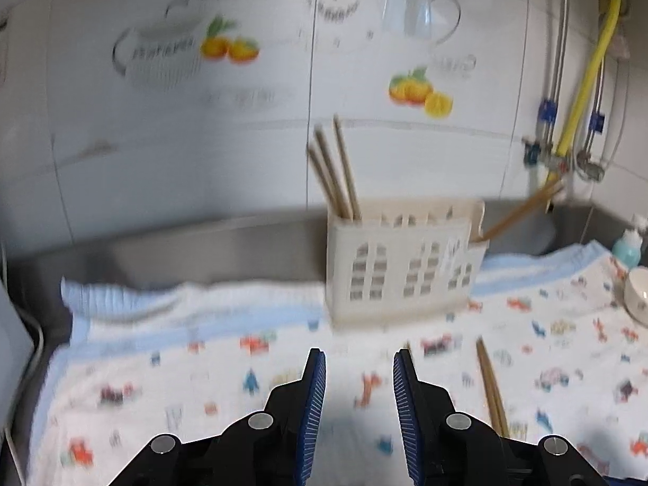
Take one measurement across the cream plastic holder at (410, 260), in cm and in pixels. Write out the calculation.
Actual size ≈ 14.3 cm
Opposite edges: (403, 199), (409, 318)
Size in pixels = √((409 − 403)² + (318 − 199)²) = 119 px
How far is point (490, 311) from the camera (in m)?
0.44
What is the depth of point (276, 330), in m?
0.38
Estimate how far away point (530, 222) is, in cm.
54.7
